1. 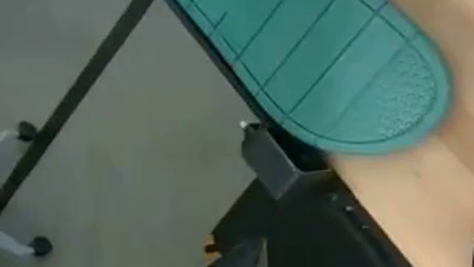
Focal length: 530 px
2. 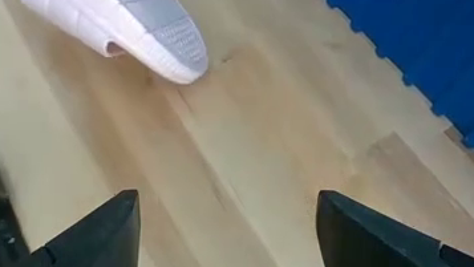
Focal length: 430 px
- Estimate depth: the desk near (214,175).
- That's 319 millimetres.
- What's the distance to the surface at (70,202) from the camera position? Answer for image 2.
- 305 millimetres, roughly.
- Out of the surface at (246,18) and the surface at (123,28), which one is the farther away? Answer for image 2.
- The surface at (246,18), it's more distant.
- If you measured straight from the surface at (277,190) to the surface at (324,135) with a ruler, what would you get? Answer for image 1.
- Around 46 millimetres.
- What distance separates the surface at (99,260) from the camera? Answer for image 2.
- I'd estimate 68 millimetres.
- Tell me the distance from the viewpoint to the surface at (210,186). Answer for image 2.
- It's about 315 millimetres away.
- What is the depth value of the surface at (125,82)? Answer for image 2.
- Estimated at 350 millimetres.
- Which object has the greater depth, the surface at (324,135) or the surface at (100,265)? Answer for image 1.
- Looks like the surface at (100,265).
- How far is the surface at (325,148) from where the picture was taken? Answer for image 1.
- It's roughly 326 millimetres from the lens.
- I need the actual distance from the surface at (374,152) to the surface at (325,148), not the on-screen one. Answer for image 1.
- About 30 millimetres apart.
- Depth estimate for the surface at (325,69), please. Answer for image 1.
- Looks like 316 millimetres.
